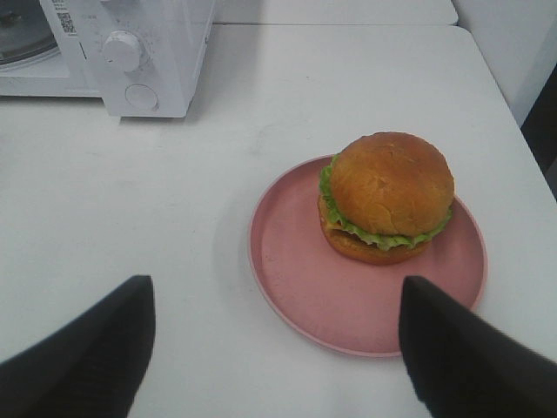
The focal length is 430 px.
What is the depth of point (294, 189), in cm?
44.5
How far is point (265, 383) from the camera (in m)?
0.333
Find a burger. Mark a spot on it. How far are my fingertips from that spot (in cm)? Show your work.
Where the fingertips would meet: at (279, 306), depth ≈ 12.0 cm
Burger: at (387, 187), depth ≈ 33.8 cm
Ahead = object depth - fingertip depth = 33.8 - 12.0 = 21.8 cm
Right of the fingertips ≈ 8.4 cm
Down from the fingertips ≈ -3.5 cm
Straight-line distance = √(ahead² + right² + down²) = √(21.8² + 8.4² + (-3.5)²) = 23.6 cm
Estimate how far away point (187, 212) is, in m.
0.443
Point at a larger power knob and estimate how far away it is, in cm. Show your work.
Position in the image: (124, 52)
Edges: (117, 66), (133, 34)
Size in the image = √((133 - 117)² + (66 - 34)²) = 36 px
Actual size ≈ 3.6 cm
Distance = focal length · actual size / size in the image = 430 · 3.6 / 36 = 43.0 cm
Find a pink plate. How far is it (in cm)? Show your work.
Position in the image: (341, 300)
Edges: (251, 226), (477, 300)
Size in the image = √((477 - 251)² + (300 - 226)²) = 238 px
Actual size ≈ 19.9 cm
Distance = focal length · actual size / size in the image = 430 · 19.9 / 238 = 36.0 cm
